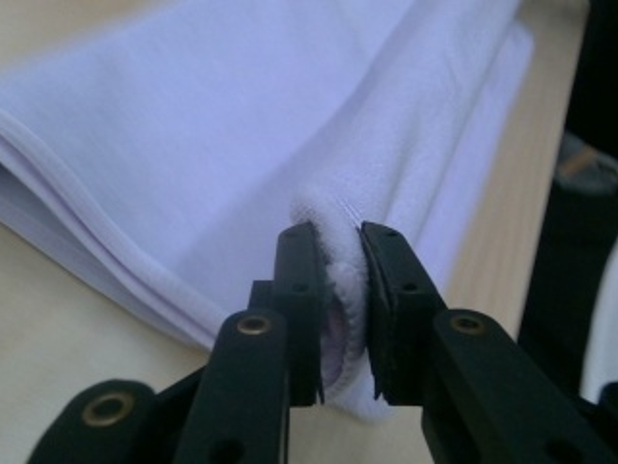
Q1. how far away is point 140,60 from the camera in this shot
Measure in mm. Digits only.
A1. 171

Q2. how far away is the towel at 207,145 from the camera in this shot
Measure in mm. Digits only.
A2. 180

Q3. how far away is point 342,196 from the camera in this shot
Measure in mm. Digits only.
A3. 119

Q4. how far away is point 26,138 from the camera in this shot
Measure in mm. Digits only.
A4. 104

